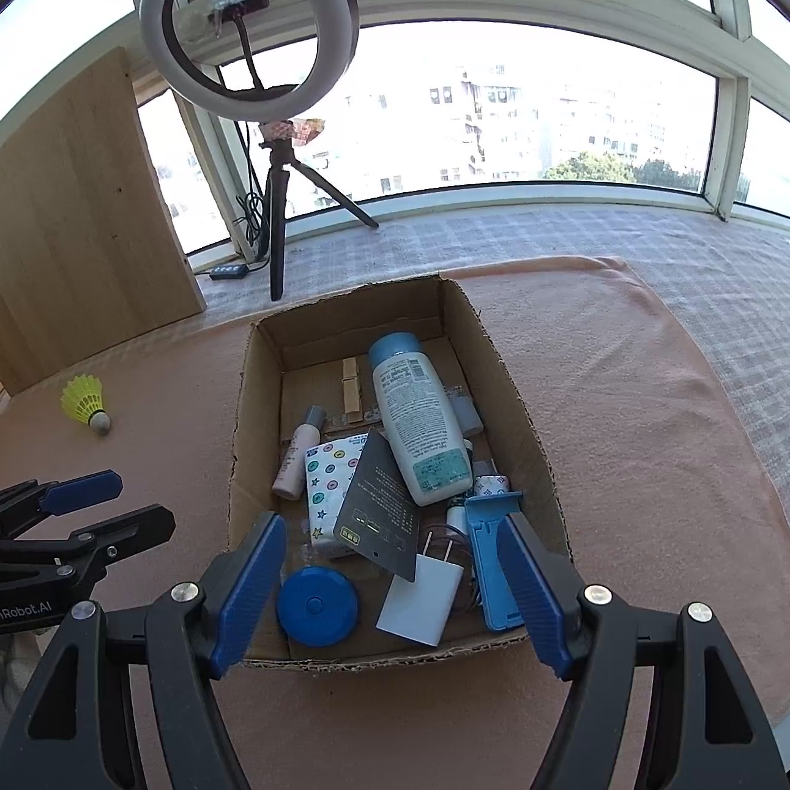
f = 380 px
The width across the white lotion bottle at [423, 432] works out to 4.6 cm.
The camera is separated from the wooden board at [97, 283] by 39.0 cm.
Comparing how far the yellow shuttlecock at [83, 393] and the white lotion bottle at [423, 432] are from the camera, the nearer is the white lotion bottle.
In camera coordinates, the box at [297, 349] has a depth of 32.4 cm.
